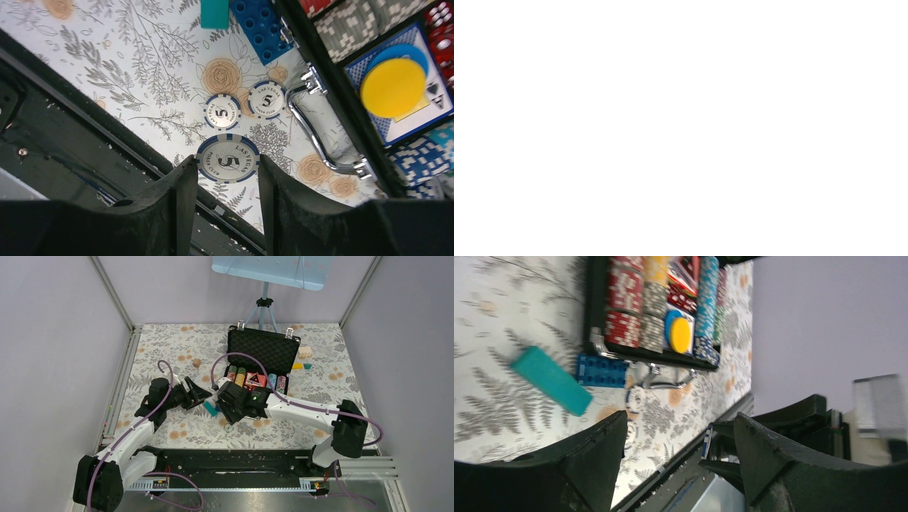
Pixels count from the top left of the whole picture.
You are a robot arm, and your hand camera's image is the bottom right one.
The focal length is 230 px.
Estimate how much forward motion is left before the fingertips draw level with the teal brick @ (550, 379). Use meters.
0.051 meters
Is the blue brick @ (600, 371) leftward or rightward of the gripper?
left
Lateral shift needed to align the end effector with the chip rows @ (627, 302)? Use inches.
left: 2.0 inches
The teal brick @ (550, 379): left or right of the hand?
left
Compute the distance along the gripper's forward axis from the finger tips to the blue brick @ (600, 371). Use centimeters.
9.1 centimeters
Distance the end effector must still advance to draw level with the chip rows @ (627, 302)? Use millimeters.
127 millimeters
